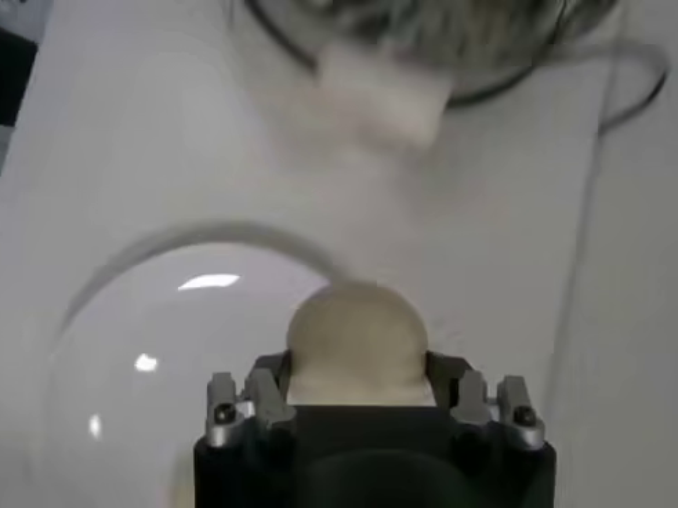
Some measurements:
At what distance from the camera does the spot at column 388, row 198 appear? From the lens, the spot at column 388, row 198 is about 46.8cm away.
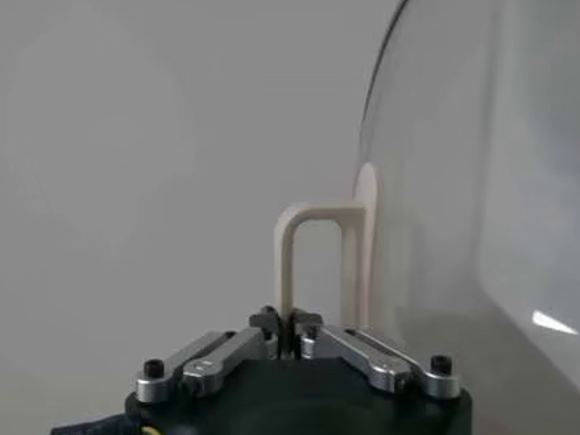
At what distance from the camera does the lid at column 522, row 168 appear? From the lens, the lid at column 522, row 168 is about 47.4cm away.
